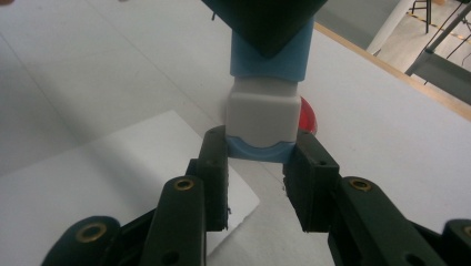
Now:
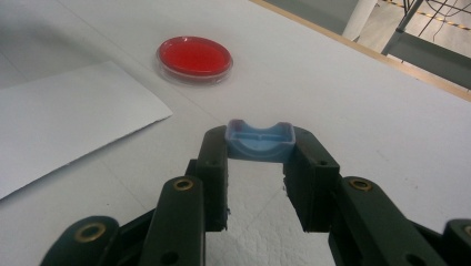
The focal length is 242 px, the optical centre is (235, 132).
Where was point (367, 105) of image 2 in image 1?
[464, 183]
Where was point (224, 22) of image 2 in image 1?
hidden
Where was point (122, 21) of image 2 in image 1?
[177, 48]
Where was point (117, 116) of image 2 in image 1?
hidden
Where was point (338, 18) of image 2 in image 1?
[363, 30]
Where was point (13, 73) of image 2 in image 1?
[62, 128]
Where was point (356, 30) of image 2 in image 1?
[378, 44]
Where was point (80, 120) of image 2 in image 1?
hidden
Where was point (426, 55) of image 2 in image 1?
[452, 79]
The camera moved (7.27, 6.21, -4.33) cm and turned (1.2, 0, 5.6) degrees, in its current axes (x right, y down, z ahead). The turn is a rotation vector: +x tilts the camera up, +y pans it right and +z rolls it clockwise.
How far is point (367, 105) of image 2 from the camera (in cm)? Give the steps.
In image 1: (464, 183)
Lens distortion: small
With the camera's turn undone = (464, 183) rotated by (-1.2, 0, -5.6) degrees = (469, 166)
Disparity in x = 469 − 367 = 102 px
Pixels from centre = 469 − 235 = 234 px
Depth = (focal length × move right − pixels from centre × move ahead) ÷ disparity = (242 × 7.27 − 234 × (-4.33)) ÷ 102 = (1759.34 − (-1013.22)) ÷ 102 = 2772.56 ÷ 102 = 27.2 cm
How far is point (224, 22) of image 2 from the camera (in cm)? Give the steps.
In image 1: hidden, so can't triangulate
Estimated depth ≈ 36.2 cm
